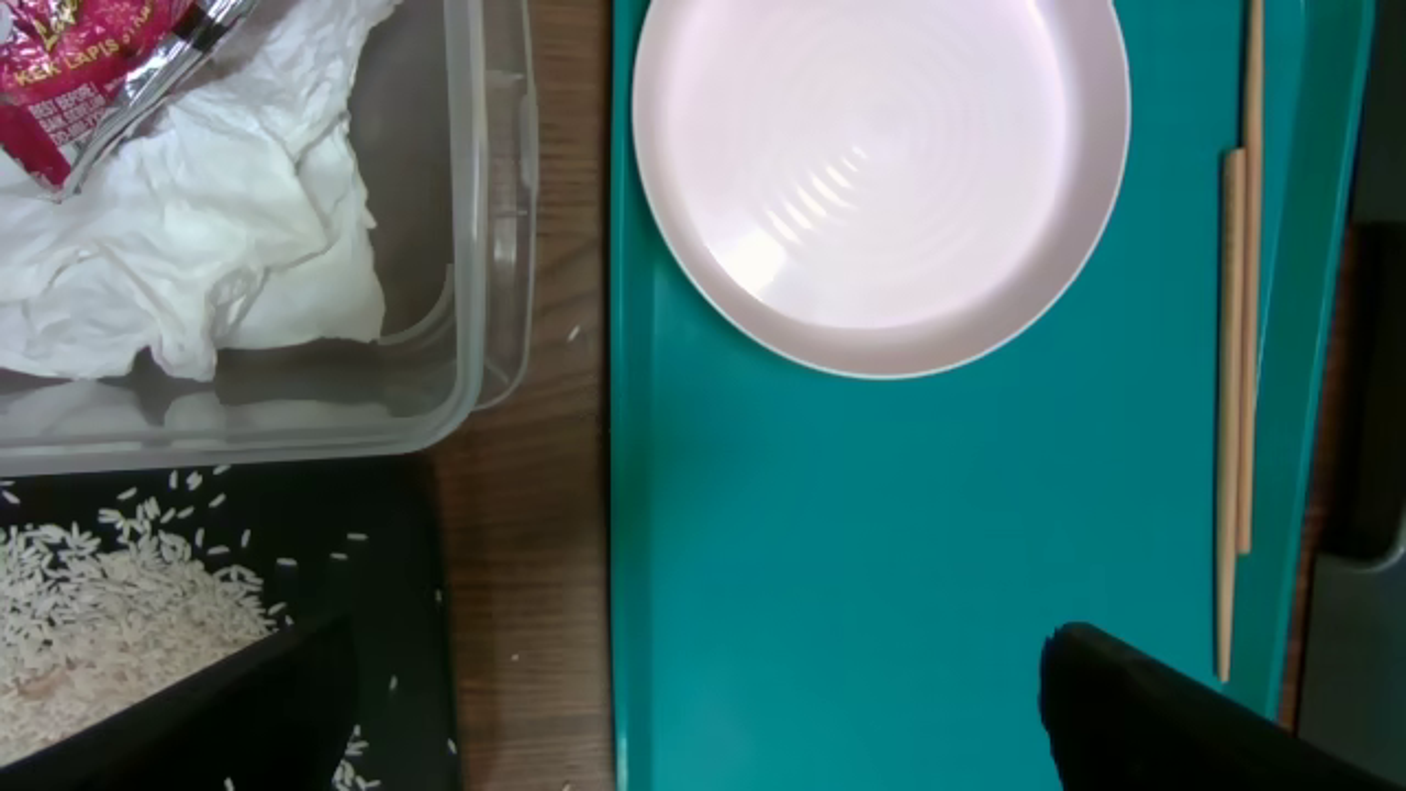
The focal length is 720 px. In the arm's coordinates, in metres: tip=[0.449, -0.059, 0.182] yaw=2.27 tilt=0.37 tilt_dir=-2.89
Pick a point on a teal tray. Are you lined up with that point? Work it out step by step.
Teal tray: at (871, 528)
Where the gripper would land: (623, 428)
Error right in the image ≈ 0.102 m
Error up in the image ≈ -0.045 m
Image right, in the arm's axes = (cos(yaw), sin(yaw)) = (cos(2.27), sin(2.27)) = (-0.644, 0.765)
Image up, in the arm's axes = (-sin(yaw), cos(yaw)) = (-0.765, -0.644)
Move = error right × image right + error up × image up = 0.102 × (-0.644, 0.765) + (-0.045) × (-0.765, -0.644) = (-0.031, 0.107) m
New position = tip + move = (0.449, -0.059) + (-0.031, 0.107) = (0.418, 0.048) m
Length of the move = √((-0.031)² + 0.107²) = 0.111 m
Lined up (within 0.02 m)? 0.111 ≥ 0.02, so no
